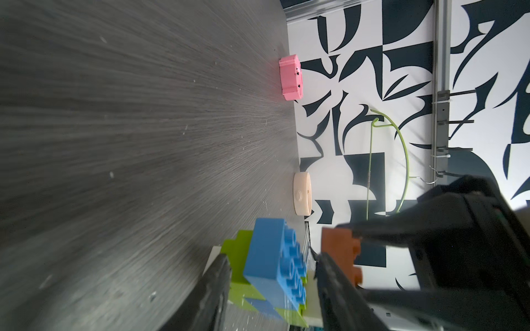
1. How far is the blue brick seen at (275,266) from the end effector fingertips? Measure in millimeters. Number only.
5
